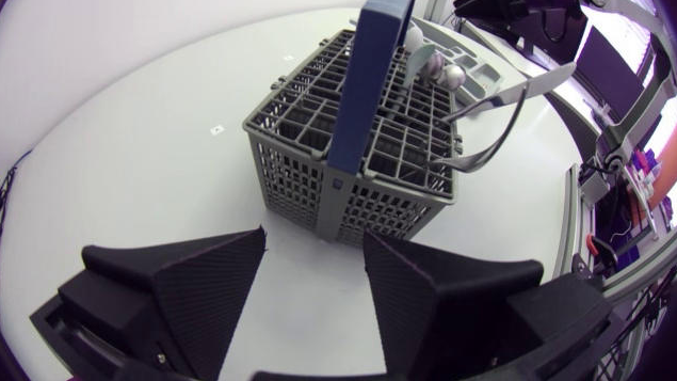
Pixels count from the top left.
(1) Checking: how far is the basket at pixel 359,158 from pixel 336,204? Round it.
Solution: 2 inches
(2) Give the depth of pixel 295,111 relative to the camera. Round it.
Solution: 7 inches
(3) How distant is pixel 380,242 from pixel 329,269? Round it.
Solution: 6 inches
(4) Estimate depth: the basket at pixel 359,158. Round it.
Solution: 5 inches
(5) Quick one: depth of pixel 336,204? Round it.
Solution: 7 inches
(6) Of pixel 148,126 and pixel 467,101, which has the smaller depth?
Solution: Pixel 148,126
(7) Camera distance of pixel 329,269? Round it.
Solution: 9 inches
